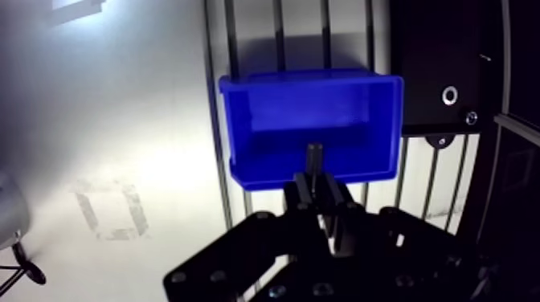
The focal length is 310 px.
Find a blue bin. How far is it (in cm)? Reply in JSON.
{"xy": [333, 107], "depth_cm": 33.3}
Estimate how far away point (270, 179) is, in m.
0.297
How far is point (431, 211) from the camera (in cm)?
39.1
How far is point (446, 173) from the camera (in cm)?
36.7
